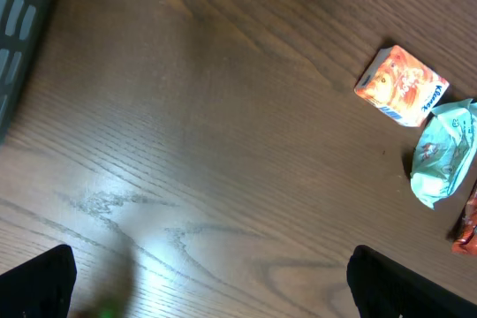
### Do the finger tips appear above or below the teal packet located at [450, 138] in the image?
Below.

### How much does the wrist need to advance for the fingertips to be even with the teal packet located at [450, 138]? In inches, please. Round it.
8 in.

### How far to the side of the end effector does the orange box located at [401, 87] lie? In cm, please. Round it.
19 cm to the right.

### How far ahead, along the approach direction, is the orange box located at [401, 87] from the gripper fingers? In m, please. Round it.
0.21 m.

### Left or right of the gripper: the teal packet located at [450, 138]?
Right.

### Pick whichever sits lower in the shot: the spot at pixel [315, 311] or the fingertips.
The spot at pixel [315, 311].

